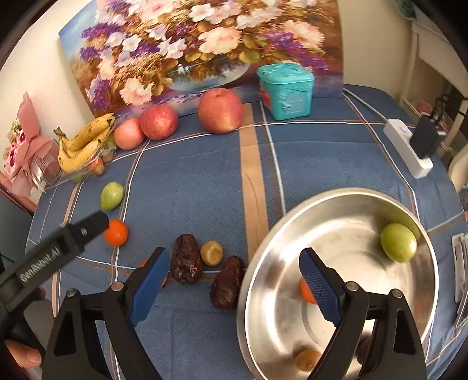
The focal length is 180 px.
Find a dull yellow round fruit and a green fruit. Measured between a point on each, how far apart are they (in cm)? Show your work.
Dull yellow round fruit: pixel (212, 250), depth ~ 17.9 cm
Green fruit: pixel (113, 193), depth ~ 24.7 cm
Gap across the image ~ 18.7 cm
Depth gap = 24.7 - 17.9 = 6.8 cm
Straight-line distance = sqrt(gap across the image**2 + depth gap**2) = sqrt(18.7**2 + 6.8**2) = 19.9 cm
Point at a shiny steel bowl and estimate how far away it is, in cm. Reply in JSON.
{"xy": [342, 223], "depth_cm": 17.6}
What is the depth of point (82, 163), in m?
0.286
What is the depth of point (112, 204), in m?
0.250
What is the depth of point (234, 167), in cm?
24.1
